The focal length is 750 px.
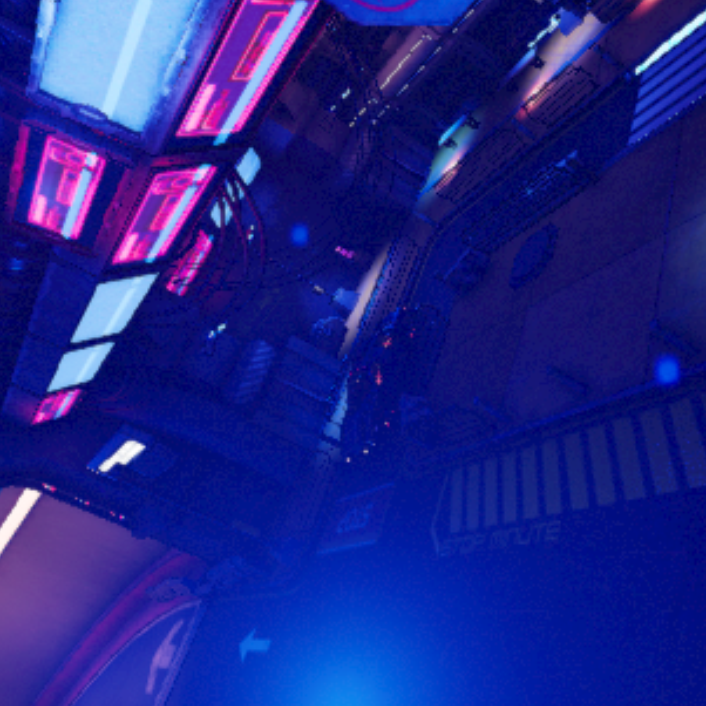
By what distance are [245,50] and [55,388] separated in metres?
17.3

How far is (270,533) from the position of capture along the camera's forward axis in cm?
3005

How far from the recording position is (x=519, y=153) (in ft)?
86.4

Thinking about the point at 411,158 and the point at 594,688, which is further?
the point at 411,158

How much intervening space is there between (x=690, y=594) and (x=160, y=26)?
10.5m

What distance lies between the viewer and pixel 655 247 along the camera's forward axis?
1555cm

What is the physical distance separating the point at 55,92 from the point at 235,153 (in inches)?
114

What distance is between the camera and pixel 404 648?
57.4 feet

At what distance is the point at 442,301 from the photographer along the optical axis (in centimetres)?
2649

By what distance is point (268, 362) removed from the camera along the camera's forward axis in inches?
1229

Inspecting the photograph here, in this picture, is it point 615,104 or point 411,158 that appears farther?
point 411,158

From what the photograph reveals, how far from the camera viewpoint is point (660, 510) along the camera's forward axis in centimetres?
1217

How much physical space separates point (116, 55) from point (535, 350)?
39.4ft

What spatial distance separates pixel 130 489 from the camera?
2995 centimetres

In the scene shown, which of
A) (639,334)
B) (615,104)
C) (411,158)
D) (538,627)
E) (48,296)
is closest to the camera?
(538,627)

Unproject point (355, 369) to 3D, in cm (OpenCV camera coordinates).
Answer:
(24, 47, 2551)

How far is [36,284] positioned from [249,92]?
9434mm

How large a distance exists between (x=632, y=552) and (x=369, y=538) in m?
10.8

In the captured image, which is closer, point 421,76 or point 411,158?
point 421,76

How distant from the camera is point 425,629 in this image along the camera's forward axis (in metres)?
17.1

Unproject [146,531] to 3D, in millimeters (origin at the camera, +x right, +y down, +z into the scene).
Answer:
(-7661, 6713, 31026)

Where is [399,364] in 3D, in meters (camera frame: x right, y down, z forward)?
(1.70, 0.32, 25.10)

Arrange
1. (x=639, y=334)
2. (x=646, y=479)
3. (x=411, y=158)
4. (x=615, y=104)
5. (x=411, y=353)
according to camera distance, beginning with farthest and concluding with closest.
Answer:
(x=411, y=158) → (x=411, y=353) → (x=615, y=104) → (x=639, y=334) → (x=646, y=479)
